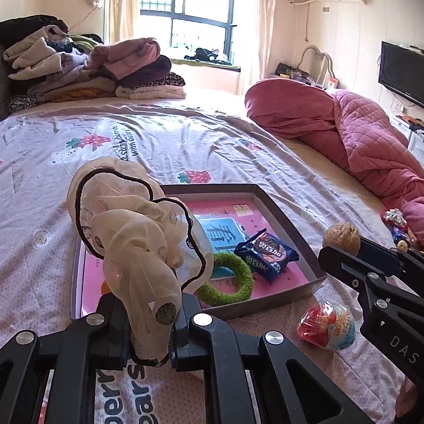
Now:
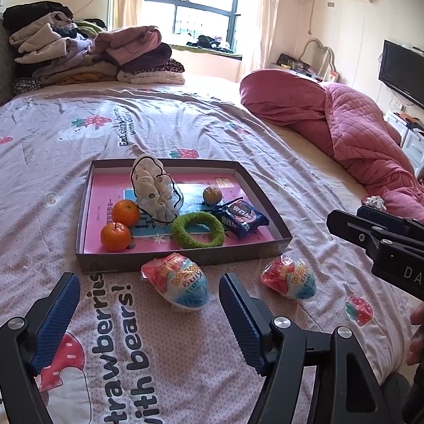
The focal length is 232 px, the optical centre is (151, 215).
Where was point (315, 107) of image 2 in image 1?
[324, 117]
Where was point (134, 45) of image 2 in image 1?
[132, 59]
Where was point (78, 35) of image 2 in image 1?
[74, 50]
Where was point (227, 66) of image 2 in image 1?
[226, 79]
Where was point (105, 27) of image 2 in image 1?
[101, 42]
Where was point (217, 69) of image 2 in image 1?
[216, 82]
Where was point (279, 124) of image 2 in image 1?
[289, 137]
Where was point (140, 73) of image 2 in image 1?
[140, 87]
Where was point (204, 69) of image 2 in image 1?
[203, 83]
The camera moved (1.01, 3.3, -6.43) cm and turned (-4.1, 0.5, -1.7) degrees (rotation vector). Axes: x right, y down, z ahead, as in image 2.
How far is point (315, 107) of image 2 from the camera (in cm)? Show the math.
In image 1: (324, 117)
Lens distortion: too large to triangulate
Depth by eye: about 68.1 cm
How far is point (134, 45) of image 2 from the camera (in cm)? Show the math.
In image 1: (132, 59)
Lens distortion: too large to triangulate
Depth by eye: about 97.3 cm
